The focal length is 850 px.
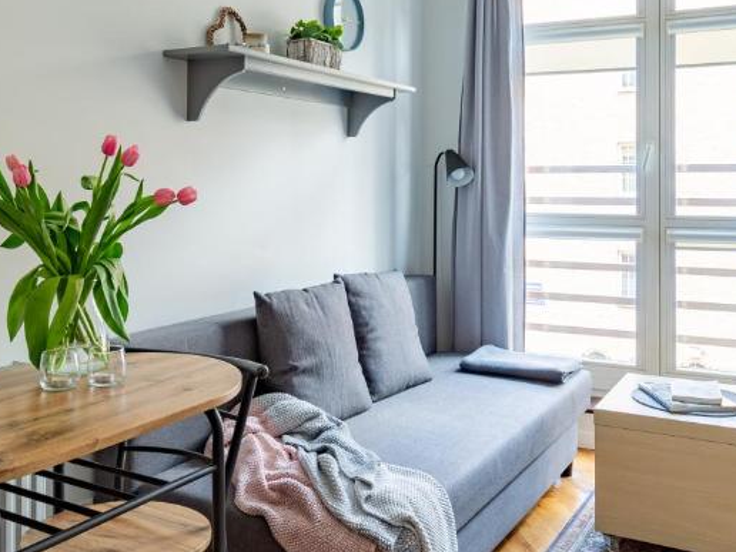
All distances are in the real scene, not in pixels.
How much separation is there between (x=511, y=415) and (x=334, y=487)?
1095 millimetres

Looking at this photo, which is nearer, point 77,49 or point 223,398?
point 223,398

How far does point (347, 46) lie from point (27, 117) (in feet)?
6.00

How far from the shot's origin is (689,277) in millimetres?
4106

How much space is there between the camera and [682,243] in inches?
161

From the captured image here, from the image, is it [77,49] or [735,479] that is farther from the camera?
[735,479]

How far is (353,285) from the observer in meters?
3.30

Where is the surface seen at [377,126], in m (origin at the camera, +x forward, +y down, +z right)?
(4.02, -0.71, 0.04)

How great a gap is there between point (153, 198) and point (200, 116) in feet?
3.37

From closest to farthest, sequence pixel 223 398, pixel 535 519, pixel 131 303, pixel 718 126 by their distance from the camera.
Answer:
pixel 223 398 → pixel 131 303 → pixel 535 519 → pixel 718 126

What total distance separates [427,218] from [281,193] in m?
1.36

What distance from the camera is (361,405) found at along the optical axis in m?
2.99

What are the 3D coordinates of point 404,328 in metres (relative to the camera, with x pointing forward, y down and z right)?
(3.47, 0.21, 0.14)

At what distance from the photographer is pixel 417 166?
4430 millimetres

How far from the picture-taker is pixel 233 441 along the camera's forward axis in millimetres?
1798

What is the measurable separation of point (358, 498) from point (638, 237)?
2522 mm

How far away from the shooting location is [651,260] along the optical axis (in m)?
4.16

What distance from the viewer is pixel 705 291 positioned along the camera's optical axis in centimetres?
408

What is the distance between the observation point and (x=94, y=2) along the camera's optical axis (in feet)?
7.59

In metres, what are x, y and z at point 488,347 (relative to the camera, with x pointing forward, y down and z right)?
(3.98, 0.33, 0.54)

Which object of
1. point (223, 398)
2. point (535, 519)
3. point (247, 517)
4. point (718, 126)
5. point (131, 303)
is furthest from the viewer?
point (718, 126)

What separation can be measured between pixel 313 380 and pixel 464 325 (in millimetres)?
1610

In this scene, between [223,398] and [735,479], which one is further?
[735,479]
